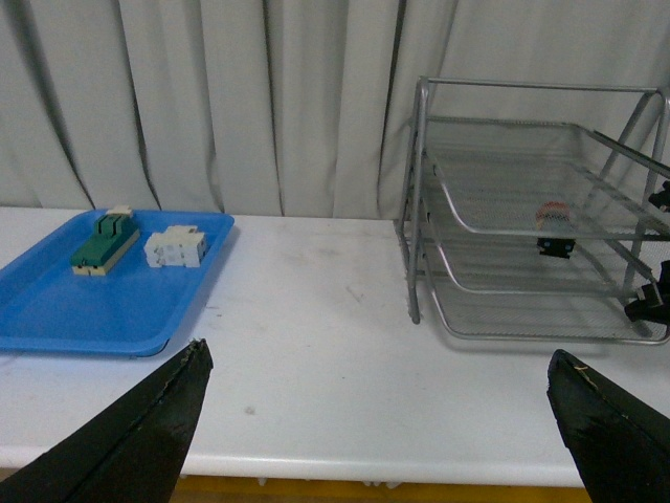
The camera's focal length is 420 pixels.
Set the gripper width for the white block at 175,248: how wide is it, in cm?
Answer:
8.7
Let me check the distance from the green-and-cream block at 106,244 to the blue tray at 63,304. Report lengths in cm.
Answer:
11.3
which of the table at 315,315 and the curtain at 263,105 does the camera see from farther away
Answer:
curtain
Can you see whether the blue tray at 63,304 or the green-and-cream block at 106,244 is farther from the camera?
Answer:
green-and-cream block
